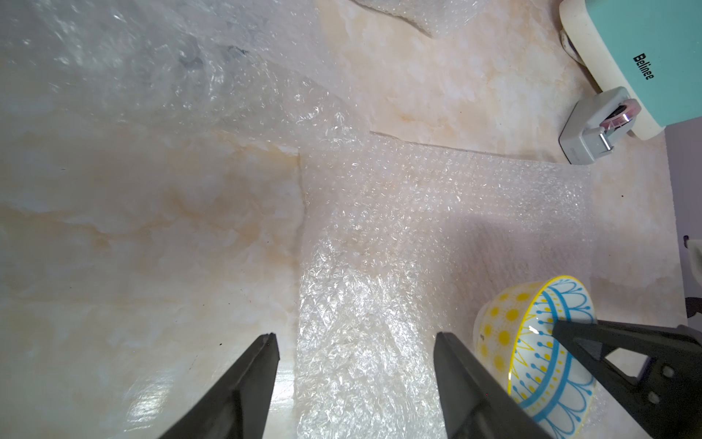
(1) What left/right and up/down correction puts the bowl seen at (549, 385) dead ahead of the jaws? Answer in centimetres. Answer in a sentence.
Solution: To point right at the bowl, I need to shift 18.2 cm right and 14.6 cm down.
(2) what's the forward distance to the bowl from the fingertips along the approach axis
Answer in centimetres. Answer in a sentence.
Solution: To be level with the bowl, the gripper must still advance 7.2 cm.
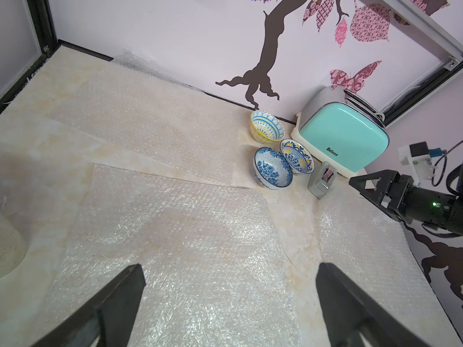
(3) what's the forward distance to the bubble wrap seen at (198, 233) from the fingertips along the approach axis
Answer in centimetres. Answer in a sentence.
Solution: To be level with the bubble wrap seen at (198, 233), the gripper must still advance 22.0 cm.
